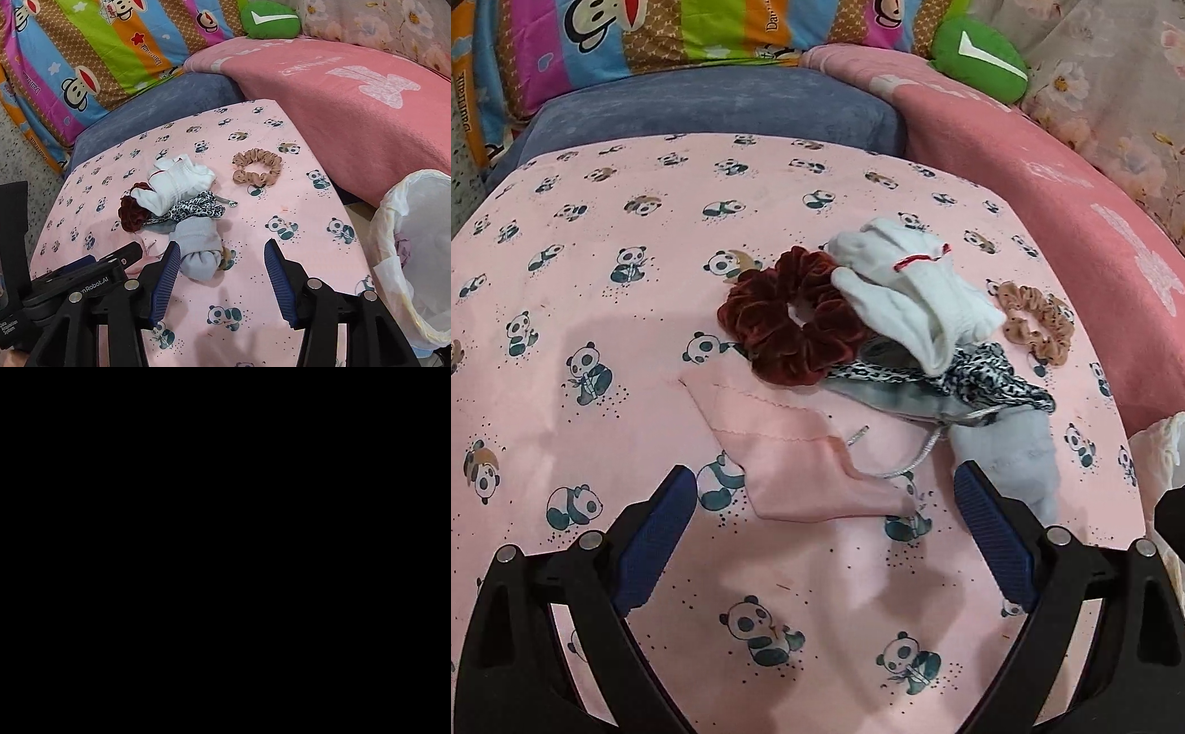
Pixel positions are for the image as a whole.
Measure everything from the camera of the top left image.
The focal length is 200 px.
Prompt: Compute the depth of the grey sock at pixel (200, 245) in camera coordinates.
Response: ~18.0 cm.

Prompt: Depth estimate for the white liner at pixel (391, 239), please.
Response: ~14.6 cm.

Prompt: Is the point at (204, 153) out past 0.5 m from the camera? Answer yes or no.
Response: No.

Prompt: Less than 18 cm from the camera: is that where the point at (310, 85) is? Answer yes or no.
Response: No.

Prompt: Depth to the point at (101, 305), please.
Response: ~6.2 cm.

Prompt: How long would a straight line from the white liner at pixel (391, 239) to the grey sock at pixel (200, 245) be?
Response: ~19.9 cm.

